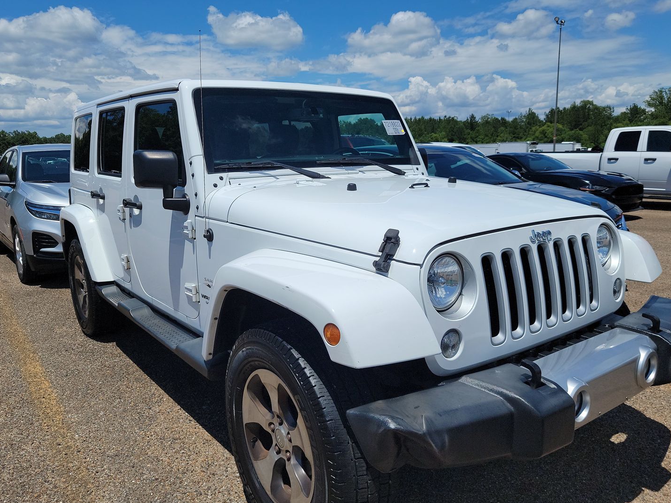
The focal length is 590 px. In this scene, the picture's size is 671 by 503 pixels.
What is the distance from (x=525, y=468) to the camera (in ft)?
9.91

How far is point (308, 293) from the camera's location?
2085 mm

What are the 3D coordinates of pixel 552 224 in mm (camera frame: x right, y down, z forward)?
(945, -119, 2581)

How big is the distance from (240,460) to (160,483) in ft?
1.78

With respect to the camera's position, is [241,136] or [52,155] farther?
[52,155]

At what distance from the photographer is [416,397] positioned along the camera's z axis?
6.77ft

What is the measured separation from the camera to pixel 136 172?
2914 millimetres

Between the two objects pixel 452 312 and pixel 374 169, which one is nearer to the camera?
pixel 452 312

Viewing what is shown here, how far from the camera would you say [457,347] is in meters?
2.23

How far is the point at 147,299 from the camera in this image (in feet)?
12.9

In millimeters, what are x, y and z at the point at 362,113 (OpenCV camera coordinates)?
(181, -935, 4003)

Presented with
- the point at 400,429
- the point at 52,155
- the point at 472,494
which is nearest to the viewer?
the point at 400,429

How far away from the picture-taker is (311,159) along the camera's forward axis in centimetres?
353

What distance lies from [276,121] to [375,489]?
2.16m

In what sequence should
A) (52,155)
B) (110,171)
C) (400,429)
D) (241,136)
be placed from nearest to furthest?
(400,429) < (241,136) < (110,171) < (52,155)

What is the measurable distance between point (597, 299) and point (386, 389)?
1.14 meters

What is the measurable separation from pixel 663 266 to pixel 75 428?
22.8ft

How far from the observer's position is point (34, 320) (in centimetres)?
575

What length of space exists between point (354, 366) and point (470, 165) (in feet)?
23.2

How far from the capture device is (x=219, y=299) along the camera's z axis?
262 cm

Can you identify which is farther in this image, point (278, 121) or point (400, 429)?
point (278, 121)

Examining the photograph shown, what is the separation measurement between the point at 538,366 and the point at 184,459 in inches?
77.2

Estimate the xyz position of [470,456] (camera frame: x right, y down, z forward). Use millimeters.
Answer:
(449, 684, 1972)
